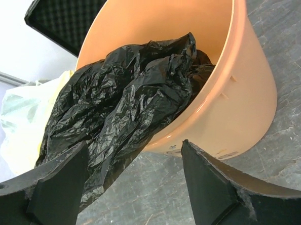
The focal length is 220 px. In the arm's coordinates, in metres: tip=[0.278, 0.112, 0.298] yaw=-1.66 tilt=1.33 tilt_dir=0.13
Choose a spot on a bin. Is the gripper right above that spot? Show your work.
Bin: at (233, 101)
Going straight down, the gripper lands at: (258, 179)
Gap right in the picture ≈ 0.039 m, after correcting for the viewing angle (in raw pixels, the point is left of the landing spot)
Gap up in the picture ≈ 0.057 m
Picture right, in the arm's axes = (cos(yaw), sin(yaw)) = (cos(-1.66), sin(-1.66)) = (-0.089, -0.996)
Picture up, in the arm's axes = (-sin(yaw), cos(yaw)) = (0.996, -0.089)
Move = gap right × picture right + gap up × picture up = 0.039 × (-0.089, -0.996) + 0.057 × (0.996, -0.089) = (0.053, -0.044) m
Goal = tip + move = (0.278, 0.112) + (0.053, -0.044) = (0.331, 0.068) m
Length of the move = √(0.053² + (-0.044)²) = 0.069 m
Lined up (within 0.02 m)? 0.069 ≥ 0.02, so no
